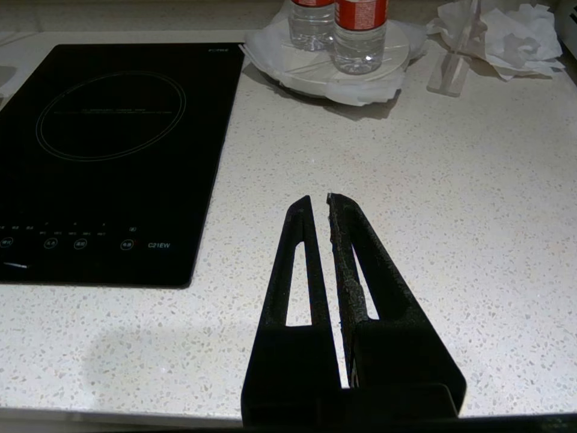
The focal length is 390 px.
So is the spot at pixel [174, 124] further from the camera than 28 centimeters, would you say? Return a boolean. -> true
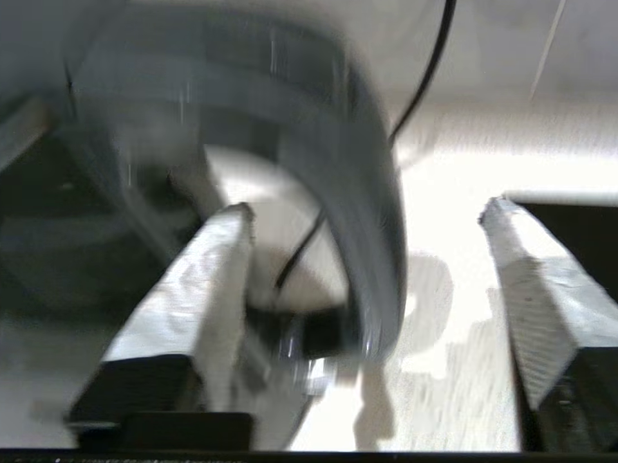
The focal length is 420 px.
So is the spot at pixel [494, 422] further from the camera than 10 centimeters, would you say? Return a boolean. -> true
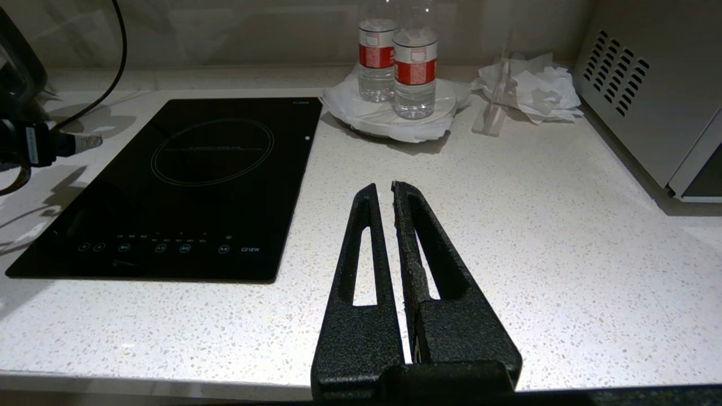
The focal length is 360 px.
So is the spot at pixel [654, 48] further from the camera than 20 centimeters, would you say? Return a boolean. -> true
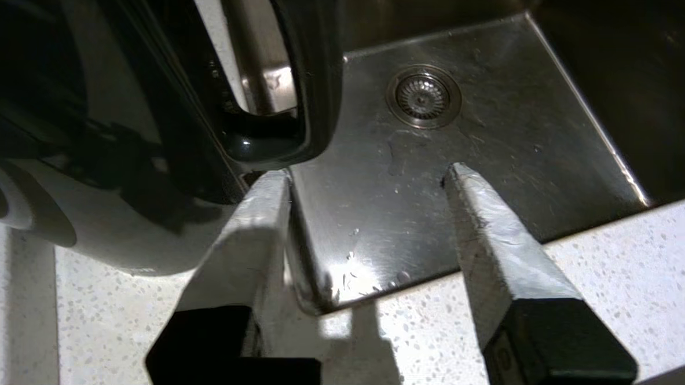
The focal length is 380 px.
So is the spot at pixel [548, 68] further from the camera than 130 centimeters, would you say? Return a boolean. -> false
